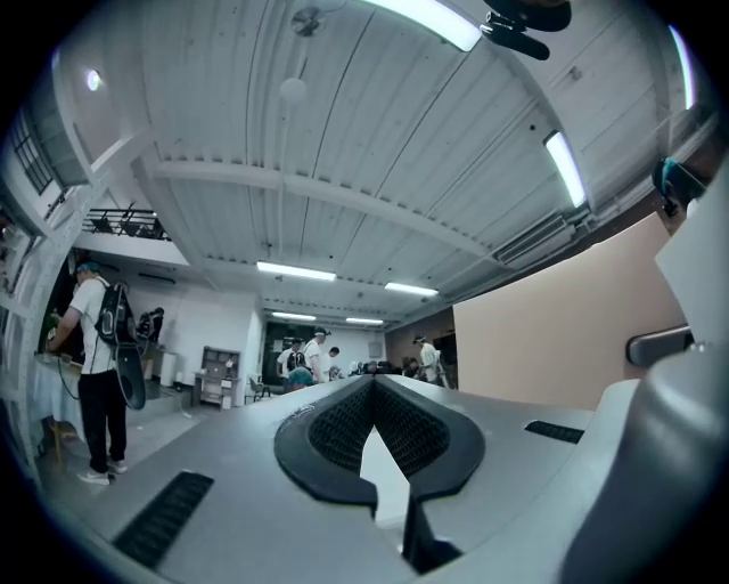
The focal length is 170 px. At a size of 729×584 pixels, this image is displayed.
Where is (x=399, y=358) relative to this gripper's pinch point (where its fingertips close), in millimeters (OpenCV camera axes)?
(1024, 2216, 5273)

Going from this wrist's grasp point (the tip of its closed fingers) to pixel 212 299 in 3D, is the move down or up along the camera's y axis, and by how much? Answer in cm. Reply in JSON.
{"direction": "down", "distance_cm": 19.4}

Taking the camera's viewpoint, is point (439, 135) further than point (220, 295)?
No

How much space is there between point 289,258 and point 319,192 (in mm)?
1620

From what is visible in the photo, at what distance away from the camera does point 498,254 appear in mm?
2552

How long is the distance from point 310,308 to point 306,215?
361.2 cm

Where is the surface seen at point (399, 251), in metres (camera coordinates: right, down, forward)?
(0.531, -0.646, 2.843)

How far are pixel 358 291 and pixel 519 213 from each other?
364.4 cm

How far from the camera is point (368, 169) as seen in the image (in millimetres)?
1562

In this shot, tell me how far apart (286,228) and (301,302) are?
123.00 inches

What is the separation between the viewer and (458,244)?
2.364 meters

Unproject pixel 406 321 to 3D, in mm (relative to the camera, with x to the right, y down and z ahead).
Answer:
(1228, 1008, 5401)

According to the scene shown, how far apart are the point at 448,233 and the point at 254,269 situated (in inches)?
137.73

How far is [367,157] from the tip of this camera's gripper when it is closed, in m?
1.899

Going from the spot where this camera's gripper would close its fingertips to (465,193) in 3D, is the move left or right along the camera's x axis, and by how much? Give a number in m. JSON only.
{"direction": "right", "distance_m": 1.177}

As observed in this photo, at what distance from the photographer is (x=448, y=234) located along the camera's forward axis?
2.268 metres

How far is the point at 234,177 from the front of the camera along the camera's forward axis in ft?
4.208

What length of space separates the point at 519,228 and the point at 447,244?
1305mm

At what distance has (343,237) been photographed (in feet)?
8.185

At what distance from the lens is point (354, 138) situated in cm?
126.9

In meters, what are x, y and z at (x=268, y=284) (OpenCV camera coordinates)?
(-2.438, -0.126, 3.877)

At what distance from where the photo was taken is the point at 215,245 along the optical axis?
2.373 m

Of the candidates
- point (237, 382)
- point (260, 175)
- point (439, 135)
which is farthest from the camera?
point (237, 382)

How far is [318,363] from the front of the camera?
2360 millimetres

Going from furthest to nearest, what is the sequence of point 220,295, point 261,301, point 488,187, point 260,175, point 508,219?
point 261,301, point 220,295, point 508,219, point 488,187, point 260,175

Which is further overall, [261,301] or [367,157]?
[261,301]

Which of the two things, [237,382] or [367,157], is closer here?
[367,157]
